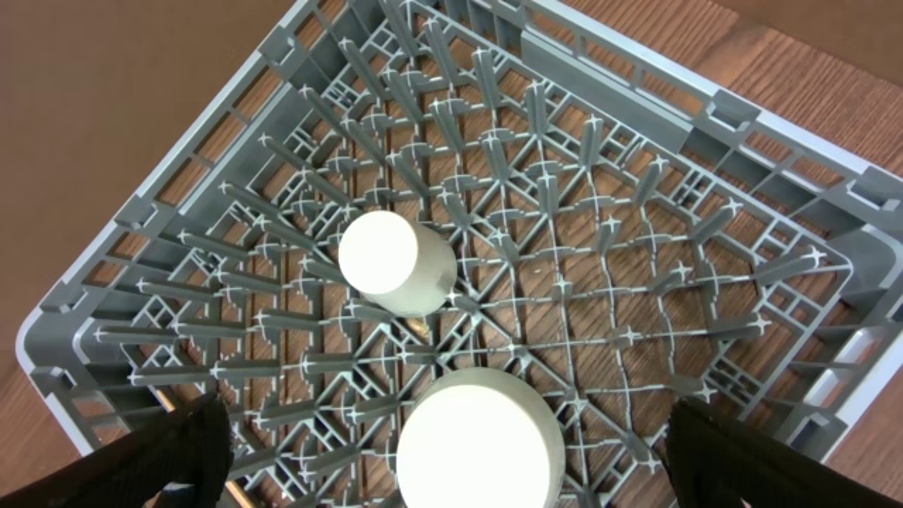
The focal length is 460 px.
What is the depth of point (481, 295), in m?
0.386
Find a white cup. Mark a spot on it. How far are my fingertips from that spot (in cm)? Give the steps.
Where the fingertips would meet: at (446, 420), depth ≈ 9.5 cm
White cup: at (397, 256), depth ≈ 30.4 cm
Forward = object depth - fingertip depth = 30.4 - 9.5 = 20.9 cm
Right of the fingertips ≈ -3.3 cm
Down from the fingertips ≈ -3.2 cm
Straight-line distance = √(forward² + right² + down²) = √(20.9² + (-3.3)² + (-3.2)²) = 21.4 cm
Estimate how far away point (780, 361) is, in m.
0.329
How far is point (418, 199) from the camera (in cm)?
43.0
